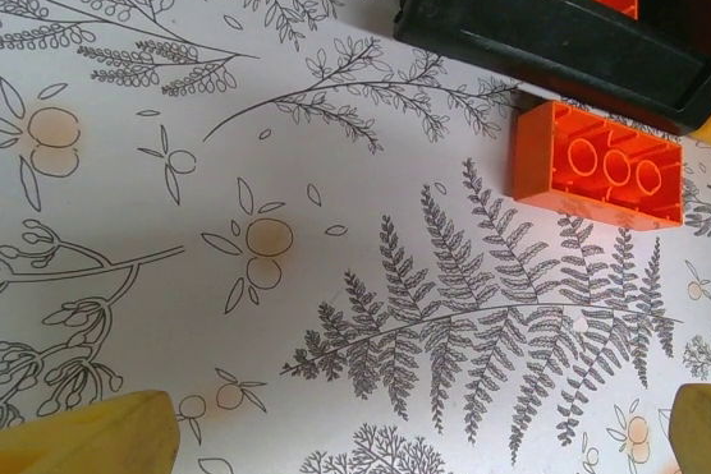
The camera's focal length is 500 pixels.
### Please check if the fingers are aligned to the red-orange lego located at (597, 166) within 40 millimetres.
Nope

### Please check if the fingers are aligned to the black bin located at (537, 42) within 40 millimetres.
Nope

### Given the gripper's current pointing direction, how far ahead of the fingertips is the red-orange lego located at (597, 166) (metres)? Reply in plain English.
Depth-wise, along the approach, the red-orange lego located at (597, 166) lies in front of the fingers by 0.096 metres.

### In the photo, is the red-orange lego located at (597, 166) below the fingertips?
Nope.

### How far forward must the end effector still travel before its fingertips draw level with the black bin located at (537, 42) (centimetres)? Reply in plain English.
To be level with the black bin located at (537, 42), the gripper must still advance 8.5 centimetres.

